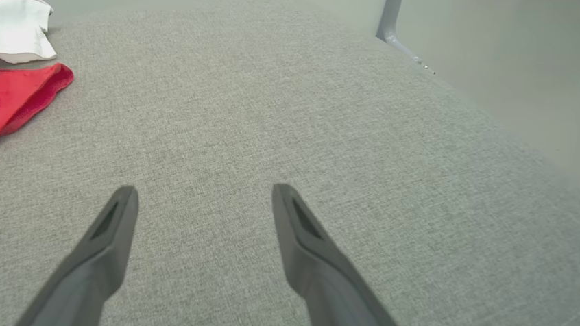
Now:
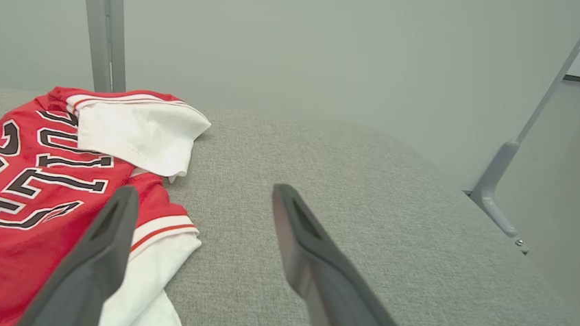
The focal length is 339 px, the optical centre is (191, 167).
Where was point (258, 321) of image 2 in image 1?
[144, 187]
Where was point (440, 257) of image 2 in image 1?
[322, 76]
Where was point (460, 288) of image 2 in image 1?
[342, 97]
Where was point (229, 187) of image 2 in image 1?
[101, 79]
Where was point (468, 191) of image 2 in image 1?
[376, 34]
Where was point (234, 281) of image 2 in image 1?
[116, 160]
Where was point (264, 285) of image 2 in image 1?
[148, 153]
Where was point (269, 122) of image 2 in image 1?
[142, 8]
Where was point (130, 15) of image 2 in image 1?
out of view
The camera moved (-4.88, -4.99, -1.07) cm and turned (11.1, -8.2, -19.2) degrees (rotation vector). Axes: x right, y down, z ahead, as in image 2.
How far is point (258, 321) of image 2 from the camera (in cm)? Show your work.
In image 1: (144, 187)
Lens distortion: small
Without the rotation = (144, 187) rotated by (-11.1, 8.2, 19.2) degrees = (176, 244)
Parallax in x = 176 - 258 = -82 px
Pixels from centre = 176 - 191 = -15 px
Depth = (focal length · move right - pixels from centre · move ahead) / parallax = (339 · (-4.88) - (-15) · (-1.07)) / (-82) = (-1654.32 - 16.05) / (-82) = -1670.37 / (-82) = 20.4 cm
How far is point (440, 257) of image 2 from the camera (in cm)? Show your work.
In image 1: (322, 76)
Lens distortion: small
Without the rotation = (322, 76) rotated by (-11.1, 8.2, 19.2) degrees = (391, 197)
Parallax in y = 197 - 257 = -60 px
Pixels from centre = 197 - 167 = 30 px
Depth = (focal length · move down - pixels from centre · move ahead) / parallax = (339 · (-4.99) - 30 · (-1.07)) / (-60) = (-1691.61 - (-32.1)) / (-60) = -1659.51 / (-60) = 27.7 cm
